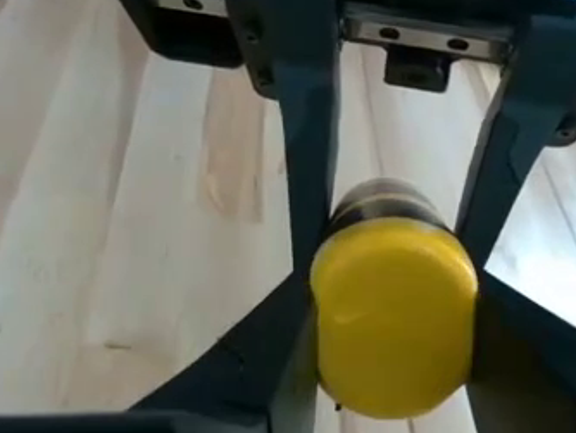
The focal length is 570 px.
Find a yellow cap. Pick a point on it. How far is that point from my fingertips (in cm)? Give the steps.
Where the fingertips would meet: pixel (402, 300), depth ≈ 10.9 cm
Yellow cap: pixel (392, 269), depth ≈ 9.3 cm
Ahead = object depth − fingertip depth = 9.3 − 10.9 = -1.6 cm
Right of the fingertips ≈ -0.3 cm
Down from the fingertips ≈ -0.8 cm
Distance = √(ahead² + right² + down²) = √((-1.6)² + (-0.3)² + (-0.8)²) = 1.8 cm
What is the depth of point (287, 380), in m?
0.07
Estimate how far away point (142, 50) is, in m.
0.39
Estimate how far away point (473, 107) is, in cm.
58.5
